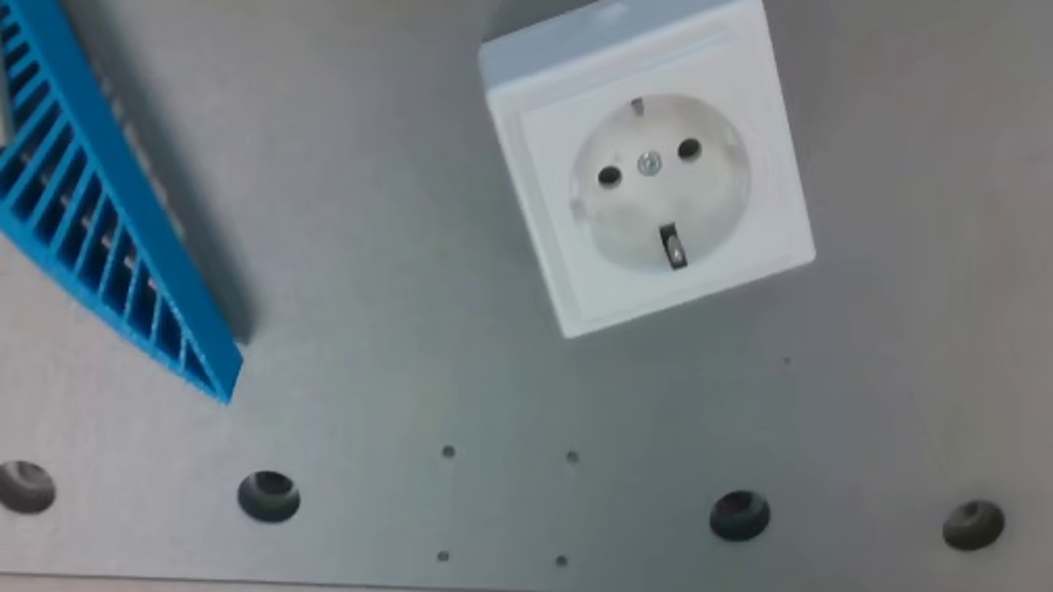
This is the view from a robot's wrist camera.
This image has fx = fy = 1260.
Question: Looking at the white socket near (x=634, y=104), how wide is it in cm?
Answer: 5.9 cm

